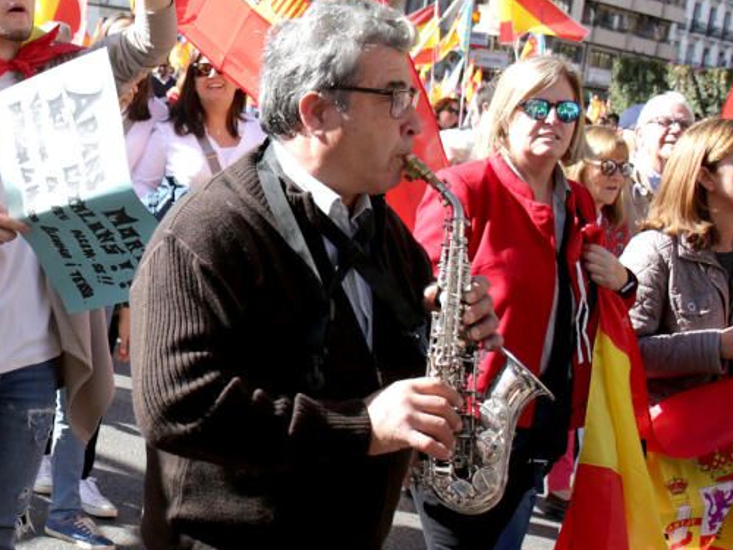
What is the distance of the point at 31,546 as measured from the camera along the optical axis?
543 cm

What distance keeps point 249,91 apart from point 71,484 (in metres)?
1.95

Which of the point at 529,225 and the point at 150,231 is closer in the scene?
the point at 150,231

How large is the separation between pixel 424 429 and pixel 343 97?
0.60 meters

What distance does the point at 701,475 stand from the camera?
171 inches

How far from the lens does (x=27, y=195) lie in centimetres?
318

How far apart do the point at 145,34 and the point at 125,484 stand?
3.23 metres

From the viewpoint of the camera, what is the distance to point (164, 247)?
2.40 metres

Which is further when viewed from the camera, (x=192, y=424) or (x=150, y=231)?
(x=150, y=231)

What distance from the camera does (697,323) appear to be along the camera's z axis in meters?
4.29

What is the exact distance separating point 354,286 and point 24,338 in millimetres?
1346

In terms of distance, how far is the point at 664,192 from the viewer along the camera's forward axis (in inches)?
171

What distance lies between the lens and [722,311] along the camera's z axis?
14.2ft

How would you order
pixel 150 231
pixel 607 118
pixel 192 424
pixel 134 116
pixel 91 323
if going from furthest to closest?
pixel 607 118 > pixel 134 116 > pixel 91 323 > pixel 150 231 > pixel 192 424

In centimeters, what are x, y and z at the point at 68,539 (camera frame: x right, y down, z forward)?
(-114, 101, 553)

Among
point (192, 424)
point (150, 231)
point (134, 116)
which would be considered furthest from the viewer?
point (134, 116)

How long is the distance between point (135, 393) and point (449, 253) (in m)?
0.71

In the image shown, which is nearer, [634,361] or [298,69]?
[298,69]

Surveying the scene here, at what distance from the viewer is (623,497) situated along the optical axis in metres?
4.07

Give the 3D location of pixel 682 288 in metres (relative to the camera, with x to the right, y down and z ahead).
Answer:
(0.91, 0.04, 4.26)

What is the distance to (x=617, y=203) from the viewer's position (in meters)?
5.45

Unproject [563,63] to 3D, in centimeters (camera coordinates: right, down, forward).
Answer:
(54, -58, 405)

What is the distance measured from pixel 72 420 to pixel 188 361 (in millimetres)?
1699
